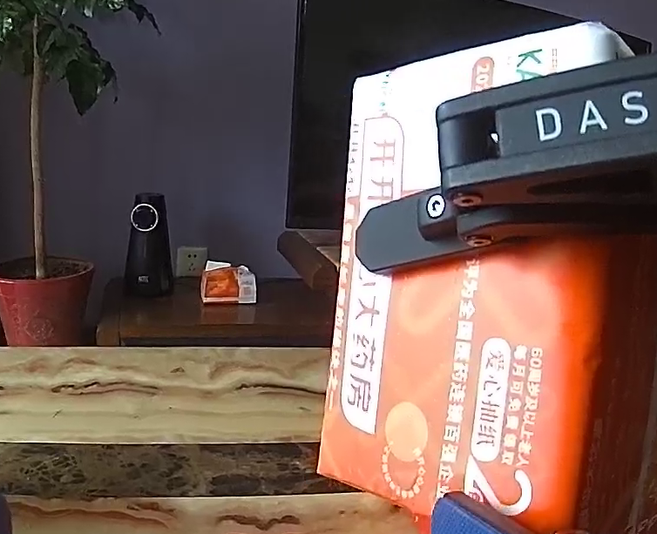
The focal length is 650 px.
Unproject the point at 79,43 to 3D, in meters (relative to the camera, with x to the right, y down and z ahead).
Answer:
(-0.519, -0.501, 1.279)

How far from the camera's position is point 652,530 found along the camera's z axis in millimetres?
414

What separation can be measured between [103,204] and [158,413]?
112.7cm

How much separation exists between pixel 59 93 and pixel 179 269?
609 mm

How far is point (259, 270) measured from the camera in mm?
1910

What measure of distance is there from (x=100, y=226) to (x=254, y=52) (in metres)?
0.654

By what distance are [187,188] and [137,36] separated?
457mm

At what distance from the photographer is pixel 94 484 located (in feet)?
1.869

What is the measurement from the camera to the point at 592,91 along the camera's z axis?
11.0cm

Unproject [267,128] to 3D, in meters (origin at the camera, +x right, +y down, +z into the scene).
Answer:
(-0.166, -0.396, 1.813)

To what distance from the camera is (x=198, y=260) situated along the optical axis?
1.836m

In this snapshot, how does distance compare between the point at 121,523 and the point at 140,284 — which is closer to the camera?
the point at 121,523

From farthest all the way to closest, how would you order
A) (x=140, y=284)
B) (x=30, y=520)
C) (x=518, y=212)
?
1. (x=140, y=284)
2. (x=30, y=520)
3. (x=518, y=212)

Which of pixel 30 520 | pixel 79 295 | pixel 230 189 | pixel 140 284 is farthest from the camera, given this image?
pixel 230 189

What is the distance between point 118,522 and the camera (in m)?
0.519

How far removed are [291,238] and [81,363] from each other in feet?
3.357

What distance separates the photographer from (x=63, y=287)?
1.363 metres

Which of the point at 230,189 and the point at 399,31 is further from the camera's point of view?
the point at 230,189

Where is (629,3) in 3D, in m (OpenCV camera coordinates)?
(1.121, -0.976, 2.042)

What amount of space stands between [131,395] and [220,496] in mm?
250

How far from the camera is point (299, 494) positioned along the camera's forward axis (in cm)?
60.0

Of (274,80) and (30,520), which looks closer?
(30,520)

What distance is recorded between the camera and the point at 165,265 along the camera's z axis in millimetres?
1626
